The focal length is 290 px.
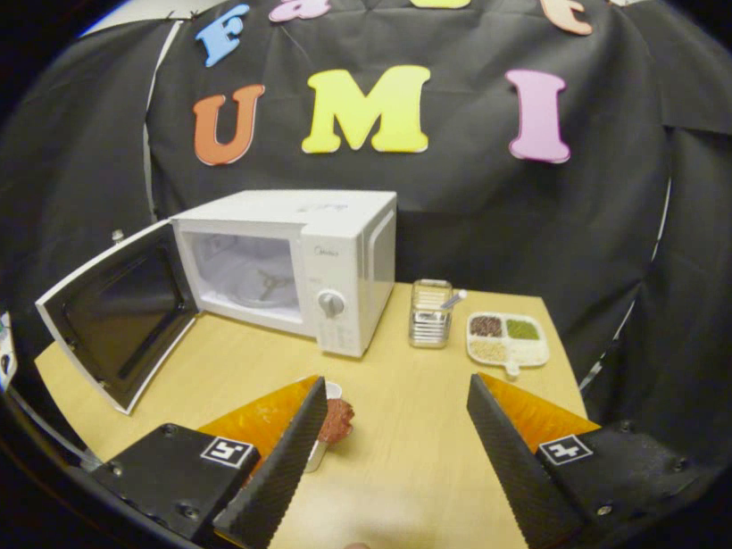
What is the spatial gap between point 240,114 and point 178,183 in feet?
1.292

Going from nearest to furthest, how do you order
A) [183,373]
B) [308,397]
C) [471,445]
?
[308,397], [471,445], [183,373]

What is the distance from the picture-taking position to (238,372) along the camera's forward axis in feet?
1.454

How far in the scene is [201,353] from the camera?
0.482 meters

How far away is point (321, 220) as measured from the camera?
0.428m

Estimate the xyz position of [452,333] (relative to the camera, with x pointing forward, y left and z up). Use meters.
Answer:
(0.554, -0.173, -0.137)

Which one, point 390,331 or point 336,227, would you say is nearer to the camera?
point 336,227

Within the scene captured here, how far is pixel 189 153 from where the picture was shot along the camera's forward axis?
80.3cm

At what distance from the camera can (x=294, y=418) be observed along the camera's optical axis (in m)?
0.101

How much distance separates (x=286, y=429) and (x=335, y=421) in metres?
0.210

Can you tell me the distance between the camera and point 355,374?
0.452 meters

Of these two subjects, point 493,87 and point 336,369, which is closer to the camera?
point 336,369

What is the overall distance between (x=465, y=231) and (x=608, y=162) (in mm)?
496

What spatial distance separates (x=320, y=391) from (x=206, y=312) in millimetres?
596

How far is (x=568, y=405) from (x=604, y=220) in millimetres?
600

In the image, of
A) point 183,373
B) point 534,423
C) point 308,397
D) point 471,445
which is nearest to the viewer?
point 534,423

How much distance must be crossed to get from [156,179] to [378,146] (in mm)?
910

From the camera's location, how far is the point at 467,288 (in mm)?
827

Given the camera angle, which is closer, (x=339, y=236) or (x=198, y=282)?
(x=339, y=236)

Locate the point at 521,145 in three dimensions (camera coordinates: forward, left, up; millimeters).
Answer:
(593, -395, 376)

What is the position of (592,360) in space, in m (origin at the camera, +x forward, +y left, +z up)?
(0.783, -0.832, -0.374)

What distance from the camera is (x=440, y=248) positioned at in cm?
79.5

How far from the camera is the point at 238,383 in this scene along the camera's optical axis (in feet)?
1.375
